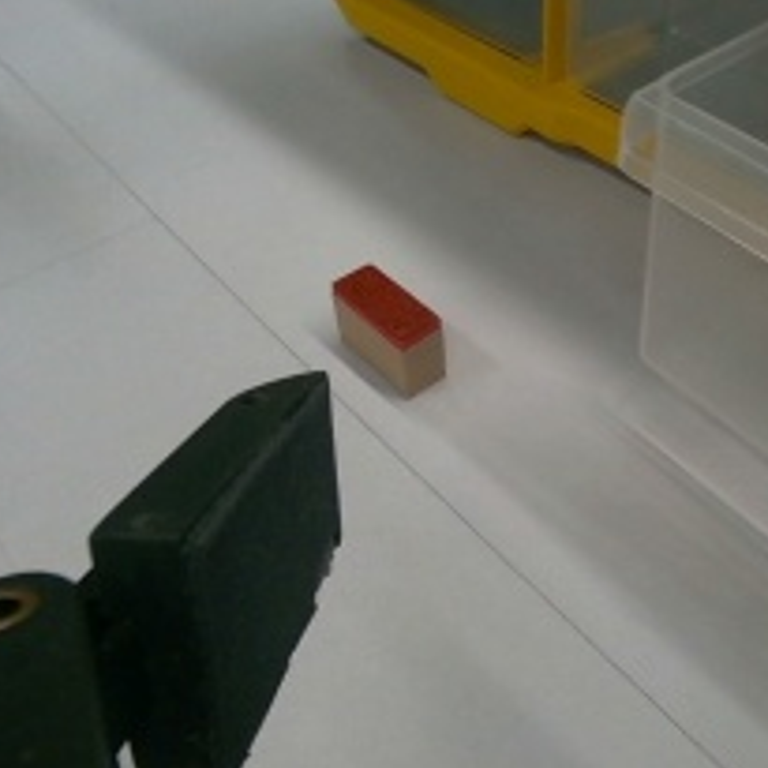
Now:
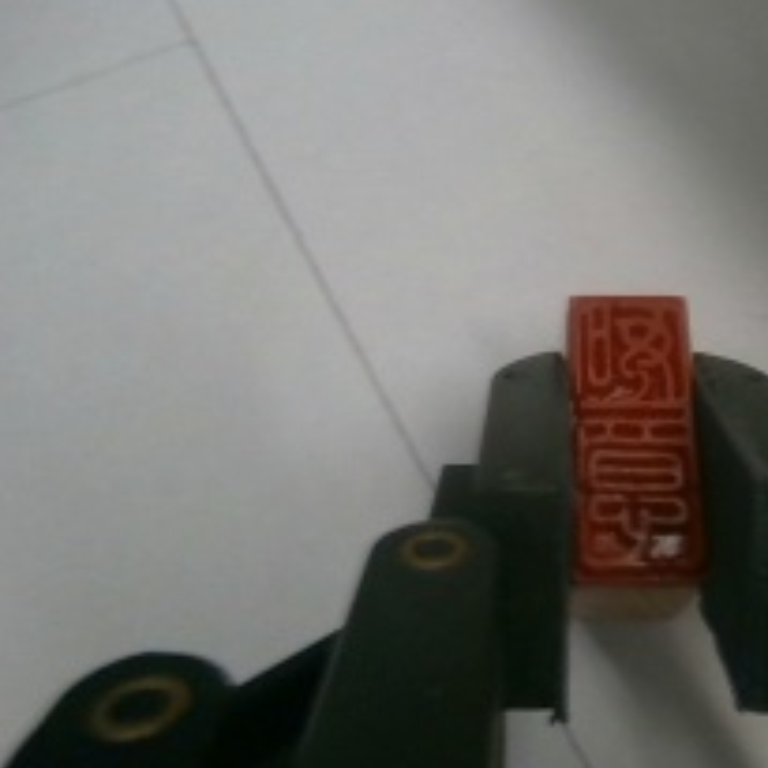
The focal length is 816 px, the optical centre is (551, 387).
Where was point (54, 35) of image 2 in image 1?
[89, 223]
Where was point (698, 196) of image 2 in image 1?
[415, 239]
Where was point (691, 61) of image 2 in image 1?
[409, 189]
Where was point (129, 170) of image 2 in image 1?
[139, 269]
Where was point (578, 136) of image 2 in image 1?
[357, 225]
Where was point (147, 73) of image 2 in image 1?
[141, 231]
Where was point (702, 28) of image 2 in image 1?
[413, 176]
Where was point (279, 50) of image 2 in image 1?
[206, 213]
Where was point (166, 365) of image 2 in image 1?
[172, 336]
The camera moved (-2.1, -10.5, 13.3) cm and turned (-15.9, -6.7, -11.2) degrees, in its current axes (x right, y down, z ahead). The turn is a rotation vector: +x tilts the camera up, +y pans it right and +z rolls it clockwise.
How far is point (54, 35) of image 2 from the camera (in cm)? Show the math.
Same point in image 1: (89, 223)
Lens distortion: small
Corrected for the turn = (89, 223) rotated by (15.9, 6.7, 11.2) degrees = (228, -101)
Disparity in x = 228 - 54 = 174 px
Pixels from centre = 228 - 551 = -323 px
Depth = (focal length · move right - pixels from centre · move ahead) / disparity = (816 · (-2.1) - (-323) · 13.3) / 174 = (-1713.6 - (-4295.9)) / 174 = 2582.3 / 174 = 14.8 cm
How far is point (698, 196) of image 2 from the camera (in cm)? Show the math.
Same point in image 1: (415, 239)
Lens distortion: small
Corrected for the turn = (415, 239) rotated by (15.9, 6.7, 11.2) degrees = (560, -27)
Disparity in y = -27 - 196 = -223 px
Pixels from centre = -27 - 387 = -414 px
Depth = (focal length · move down - pixels from centre · move ahead) / disparity = (816 · (-10.5) - (-414) · 13.3) / (-223) = (-8568 - (-5506.2)) / (-223) = -3061.8 / (-223) = 13.7 cm
